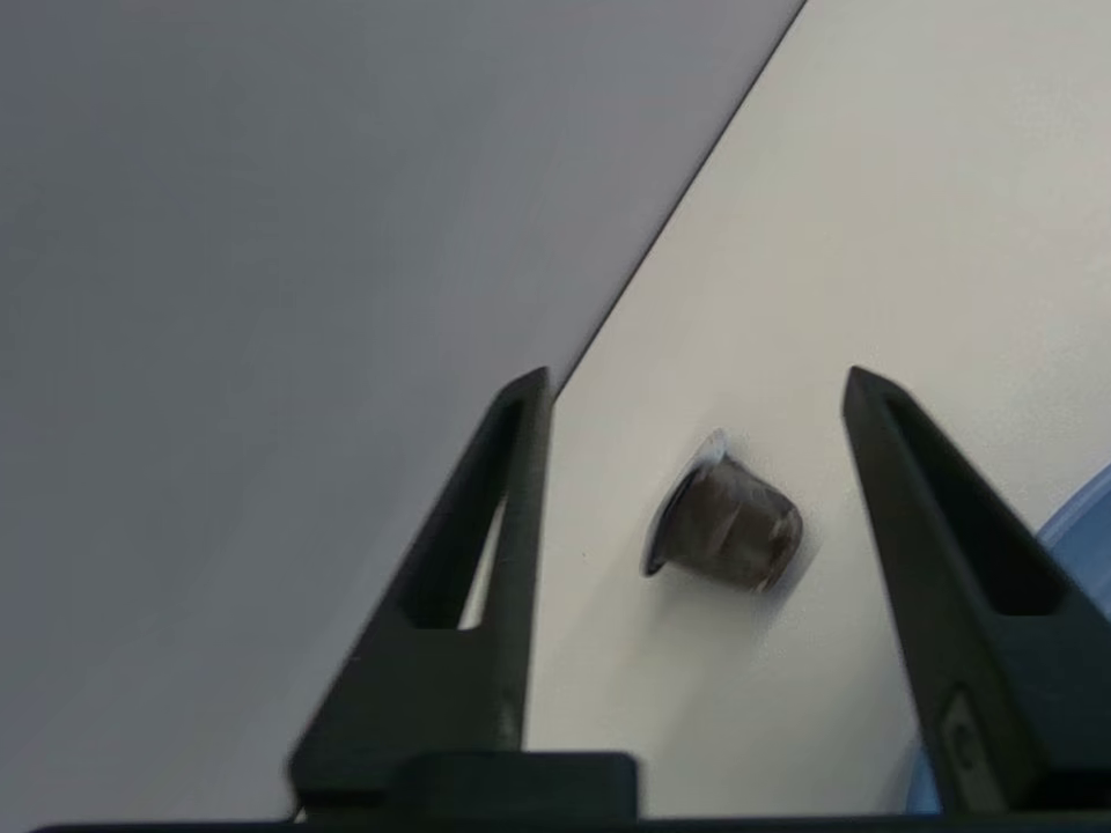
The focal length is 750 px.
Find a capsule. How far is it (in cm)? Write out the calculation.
Position in the image: (726, 525)
Edge pixels: (669, 499), (779, 580)
Span in pixels = √((779 - 669)² + (580 - 499)²) = 137 px
Actual span ≈ 2.9 cm
Distance = focal length · actual span / span in pixels = 750 · 2.9 / 137 = 15.9 cm
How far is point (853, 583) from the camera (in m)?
0.163
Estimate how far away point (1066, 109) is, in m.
0.175
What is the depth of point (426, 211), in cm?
16.8
